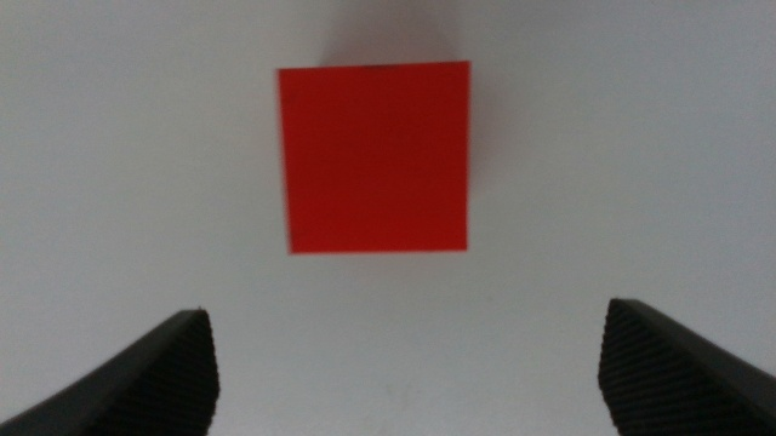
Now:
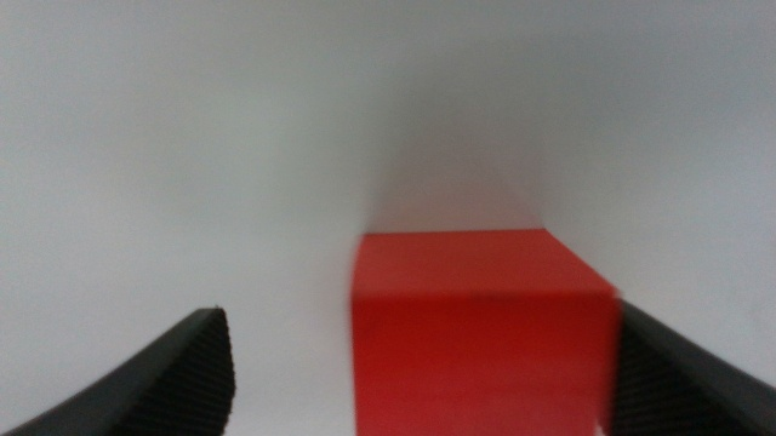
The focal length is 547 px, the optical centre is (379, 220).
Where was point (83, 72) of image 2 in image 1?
out of view
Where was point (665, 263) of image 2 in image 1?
[350, 392]
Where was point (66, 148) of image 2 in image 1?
out of view
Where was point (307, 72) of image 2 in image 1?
[72, 281]
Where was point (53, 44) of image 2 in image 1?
out of view
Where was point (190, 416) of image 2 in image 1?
on the gripper
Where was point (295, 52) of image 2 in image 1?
[62, 270]
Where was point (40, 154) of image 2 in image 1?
out of view
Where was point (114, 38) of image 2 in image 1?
out of view
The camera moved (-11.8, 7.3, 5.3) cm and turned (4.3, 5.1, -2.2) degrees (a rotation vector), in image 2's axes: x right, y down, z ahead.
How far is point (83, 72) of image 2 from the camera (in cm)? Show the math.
Match in image 1: out of view, so can't triangulate
Depth ≈ 14.3 cm
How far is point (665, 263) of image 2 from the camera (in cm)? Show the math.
Match in image 1: (350, 392)
Lens distortion: small
Corrected for the turn = (350, 392) rotated by (-4.3, -5.1, 2.2) degrees = (292, 438)
Shift in x = 292 - 665 = -373 px
Pixels from centre = 292 - 379 = -87 px
Depth = (focal length · move right - pixels from centre · move ahead) / shift = (547 · (-11.8) - (-87) · 5.3) / (-373) = (-6454.6 - (-461.1)) / (-373) = -5993.5 / (-373) = 16.1 cm
